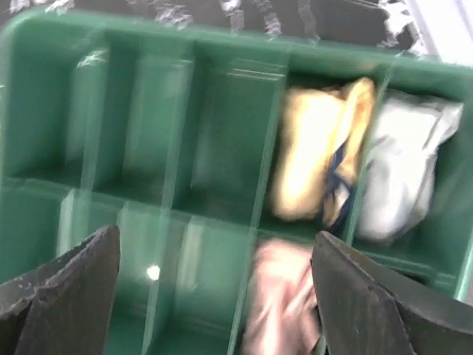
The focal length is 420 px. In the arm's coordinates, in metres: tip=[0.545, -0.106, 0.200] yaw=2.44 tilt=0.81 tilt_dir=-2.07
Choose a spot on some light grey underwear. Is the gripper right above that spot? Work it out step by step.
Light grey underwear: pixel (404, 178)
Going straight down, the gripper lands at: (255, 197)
Error right in the image ≈ 0.095 m
Error up in the image ≈ 0.013 m
Image right, in the arm's axes = (cos(yaw), sin(yaw)) = (cos(2.44), sin(2.44)) = (-0.764, 0.645)
Image up, in the arm's axes = (-sin(yaw), cos(yaw)) = (-0.645, -0.764)
Move = error right * image right + error up * image up = 0.095 * (-0.764, 0.645) + 0.013 * (-0.645, -0.764) = (-0.081, 0.051) m
Goal = tip + move = (0.545, -0.106) + (-0.081, 0.051) = (0.464, -0.055) m
Distance to move = sqrt((-0.081)^2 + 0.051^2) = 0.096 m
Lined up (within 0.02 m)? 0.096 >= 0.02, so no
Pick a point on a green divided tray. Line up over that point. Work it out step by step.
Green divided tray: pixel (181, 37)
Going straight down, the gripper lands at: (255, 197)
Error right in the image ≈ -0.040 m
Error up in the image ≈ 0.098 m
Image right, in the arm's axes = (cos(yaw), sin(yaw)) = (cos(2.44), sin(2.44)) = (-0.764, 0.645)
Image up, in the arm's axes = (-sin(yaw), cos(yaw)) = (-0.645, -0.764)
Move = error right * image right + error up * image up = -0.040 * (-0.764, 0.645) + 0.098 * (-0.645, -0.764) = (-0.033, -0.101) m
Goal = tip + move = (0.545, -0.106) + (-0.033, -0.101) = (0.512, -0.207) m
Distance to move = sqrt((-0.033)^2 + (-0.101)^2) = 0.106 m
Already lined up (within 0.02 m)? 0.106 >= 0.02, so no
